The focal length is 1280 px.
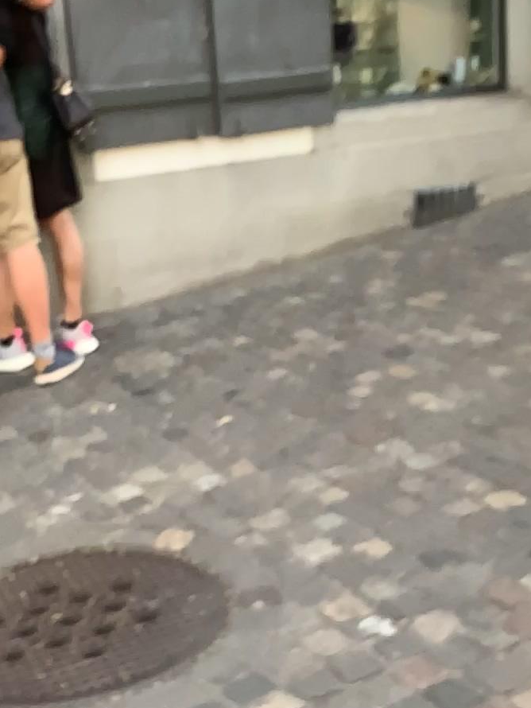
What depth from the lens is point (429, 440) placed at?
3.59m

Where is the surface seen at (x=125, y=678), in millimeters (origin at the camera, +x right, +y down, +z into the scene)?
(-279, 648, 2515)

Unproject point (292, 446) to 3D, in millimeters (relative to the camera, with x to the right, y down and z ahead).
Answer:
(77, 263, 3648)

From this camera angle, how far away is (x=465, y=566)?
2863 millimetres

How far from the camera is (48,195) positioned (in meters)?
4.61

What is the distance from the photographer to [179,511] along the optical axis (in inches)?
130

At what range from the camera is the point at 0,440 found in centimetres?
392

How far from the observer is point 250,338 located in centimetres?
464

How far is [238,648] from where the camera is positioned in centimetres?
260

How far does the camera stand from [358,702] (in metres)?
2.37

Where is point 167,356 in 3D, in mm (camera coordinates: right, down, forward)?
(-348, 11, 4540)

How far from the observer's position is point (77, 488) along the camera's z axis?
3508mm
